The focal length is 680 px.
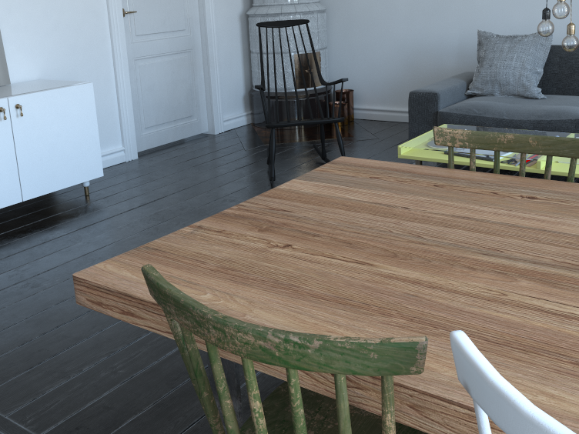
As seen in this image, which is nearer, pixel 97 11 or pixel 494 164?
pixel 494 164

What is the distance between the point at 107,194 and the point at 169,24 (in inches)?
70.2

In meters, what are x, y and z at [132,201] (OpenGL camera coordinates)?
(-0.97, 0.10, -4.18)

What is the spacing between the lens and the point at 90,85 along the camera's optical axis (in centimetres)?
412

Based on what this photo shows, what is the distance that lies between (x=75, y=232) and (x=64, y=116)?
78 cm

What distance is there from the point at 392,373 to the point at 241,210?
34.3 inches

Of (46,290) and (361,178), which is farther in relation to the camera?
(46,290)

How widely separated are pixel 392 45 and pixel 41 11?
9.83 feet

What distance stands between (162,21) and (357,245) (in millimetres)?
4415

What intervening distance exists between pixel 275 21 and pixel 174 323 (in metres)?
4.07

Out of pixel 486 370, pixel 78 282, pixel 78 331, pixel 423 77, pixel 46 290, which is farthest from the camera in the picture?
pixel 423 77

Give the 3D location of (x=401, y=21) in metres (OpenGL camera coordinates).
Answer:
(0.97, 1.69, -5.78)

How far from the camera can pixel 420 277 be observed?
1244mm

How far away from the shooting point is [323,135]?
15.5ft

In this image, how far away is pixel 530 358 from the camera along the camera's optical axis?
3.20ft

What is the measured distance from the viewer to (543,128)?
4216 mm

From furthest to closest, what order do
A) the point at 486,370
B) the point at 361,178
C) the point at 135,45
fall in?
the point at 135,45, the point at 361,178, the point at 486,370

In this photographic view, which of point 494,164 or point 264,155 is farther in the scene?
point 264,155

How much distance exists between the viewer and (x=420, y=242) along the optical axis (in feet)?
4.60

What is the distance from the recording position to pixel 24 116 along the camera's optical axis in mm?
3783

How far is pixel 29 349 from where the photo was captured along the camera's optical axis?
2.51m

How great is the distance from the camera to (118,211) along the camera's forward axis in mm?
3995

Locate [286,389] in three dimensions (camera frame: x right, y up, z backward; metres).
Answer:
(-0.01, -0.35, -1.41)
